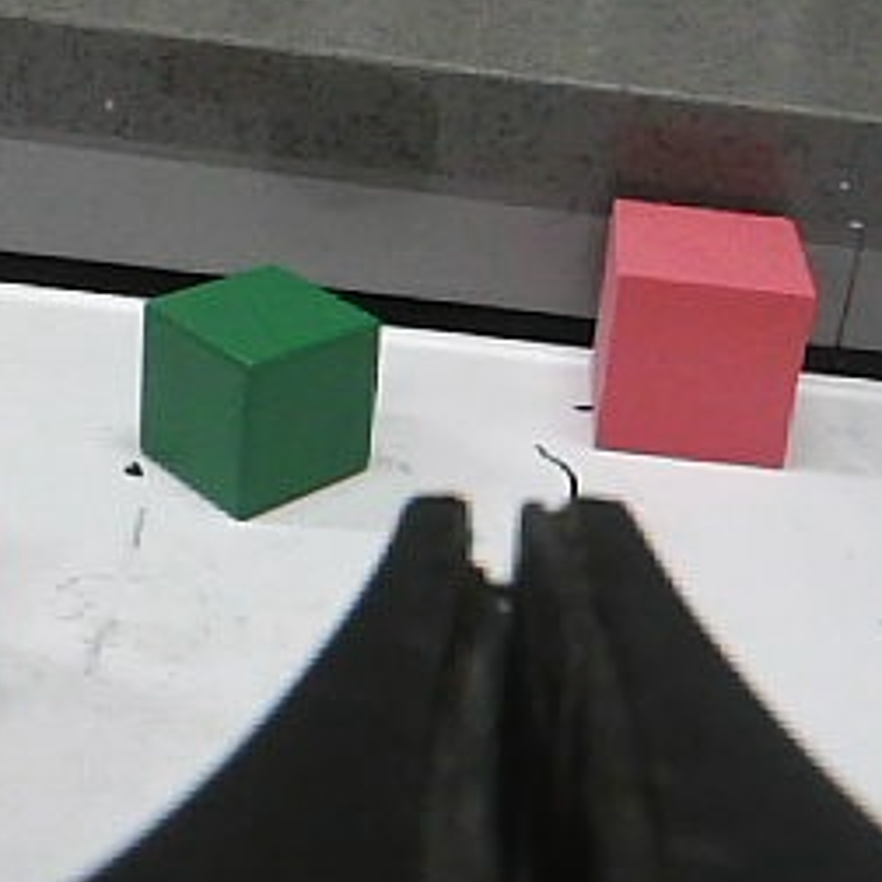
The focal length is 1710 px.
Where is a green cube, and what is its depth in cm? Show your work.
Location: (257, 358)
Endpoints: (254, 513), (264, 268)
Size in pixels = √((264 − 254)² + (513 − 268)²) = 245 px
Actual size ≈ 7.1 cm
Distance from the camera = focal length × actual size ÷ size in pixels = 1710 × 7.1 ÷ 245 = 49.6 cm
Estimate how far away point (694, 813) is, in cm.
7.7
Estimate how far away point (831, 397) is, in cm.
57.5
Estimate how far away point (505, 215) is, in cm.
57.7
